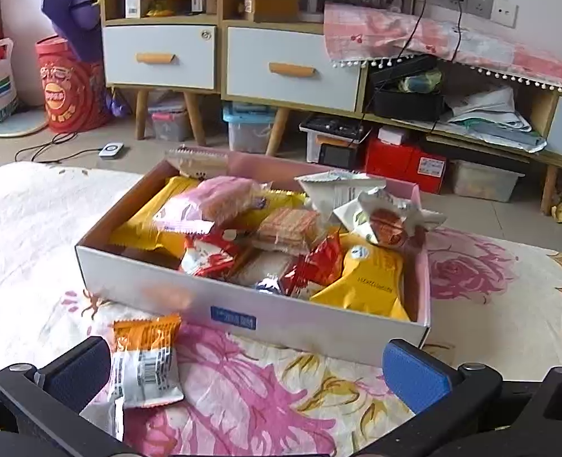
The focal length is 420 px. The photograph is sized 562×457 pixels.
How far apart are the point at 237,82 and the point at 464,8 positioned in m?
0.75

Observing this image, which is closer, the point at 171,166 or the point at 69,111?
the point at 171,166

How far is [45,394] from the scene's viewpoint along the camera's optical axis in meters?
0.07

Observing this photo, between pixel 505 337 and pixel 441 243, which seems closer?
pixel 505 337

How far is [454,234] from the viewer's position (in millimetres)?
417

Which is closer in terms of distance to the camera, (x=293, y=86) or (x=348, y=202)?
(x=348, y=202)

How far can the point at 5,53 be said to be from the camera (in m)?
1.30

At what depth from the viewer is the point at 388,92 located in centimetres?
103.2

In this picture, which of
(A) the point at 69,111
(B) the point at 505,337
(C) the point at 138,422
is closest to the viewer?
(C) the point at 138,422

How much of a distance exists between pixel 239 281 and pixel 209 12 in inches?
43.69

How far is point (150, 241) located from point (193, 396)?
5.29 inches

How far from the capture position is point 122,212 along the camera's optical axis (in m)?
0.33

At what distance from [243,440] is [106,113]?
145.4cm

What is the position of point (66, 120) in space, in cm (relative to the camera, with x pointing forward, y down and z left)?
(133.6, -39.6, 76.6)

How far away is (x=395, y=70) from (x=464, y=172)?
363 millimetres

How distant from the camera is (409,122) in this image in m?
1.07

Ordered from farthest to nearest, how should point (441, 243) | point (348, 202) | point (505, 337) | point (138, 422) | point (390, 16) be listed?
point (390, 16)
point (441, 243)
point (348, 202)
point (505, 337)
point (138, 422)

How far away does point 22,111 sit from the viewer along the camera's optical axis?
4.988 feet

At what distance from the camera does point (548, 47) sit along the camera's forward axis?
107.1 cm

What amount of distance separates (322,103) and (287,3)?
0.29 metres

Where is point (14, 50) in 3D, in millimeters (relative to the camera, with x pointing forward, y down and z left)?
(1458, -804, 1159)

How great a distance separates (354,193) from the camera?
36.8 centimetres

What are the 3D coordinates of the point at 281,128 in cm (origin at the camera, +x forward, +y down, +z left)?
(120.3, -29.2, -0.4)
